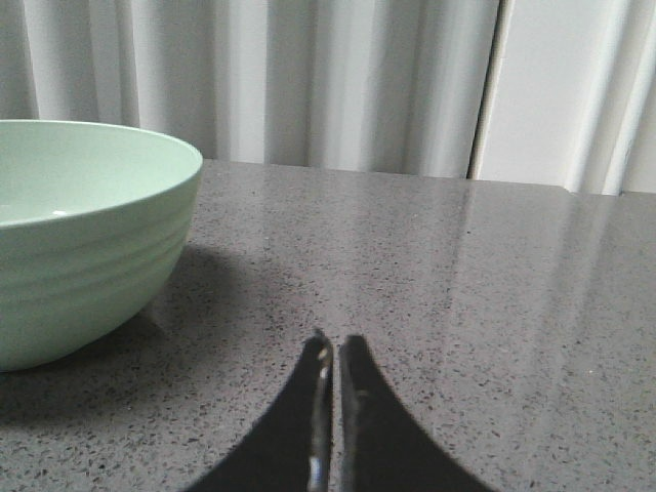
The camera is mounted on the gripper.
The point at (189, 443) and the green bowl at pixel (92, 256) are 8.8 centimetres apart.
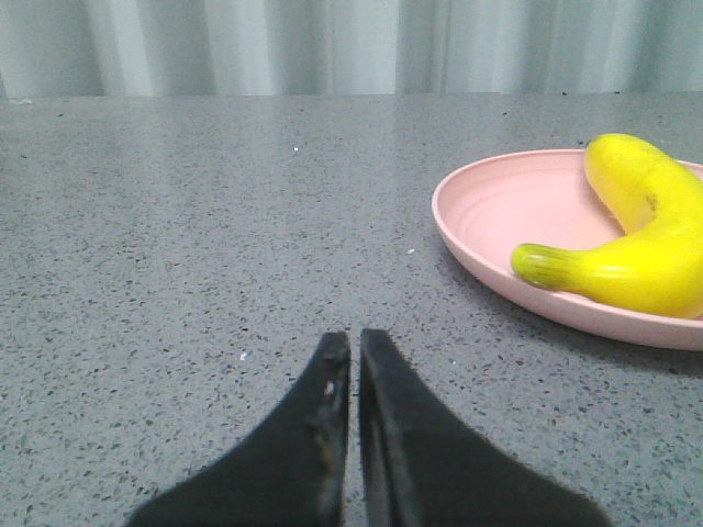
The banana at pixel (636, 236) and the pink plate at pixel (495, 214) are 10.7 centimetres apart.
